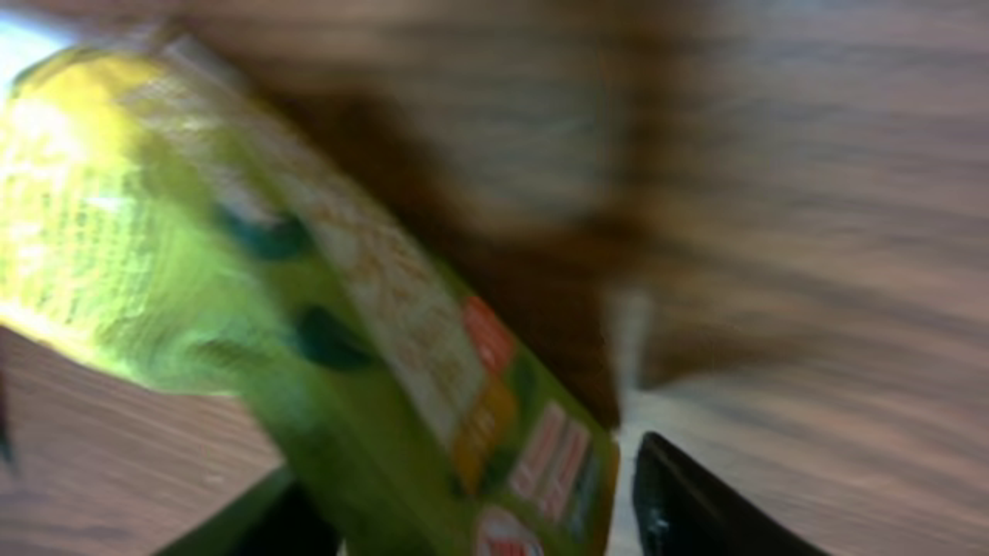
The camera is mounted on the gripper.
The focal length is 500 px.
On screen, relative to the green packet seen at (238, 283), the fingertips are lower.
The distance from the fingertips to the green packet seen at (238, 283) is 6 cm.
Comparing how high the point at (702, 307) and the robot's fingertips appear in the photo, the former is higher.
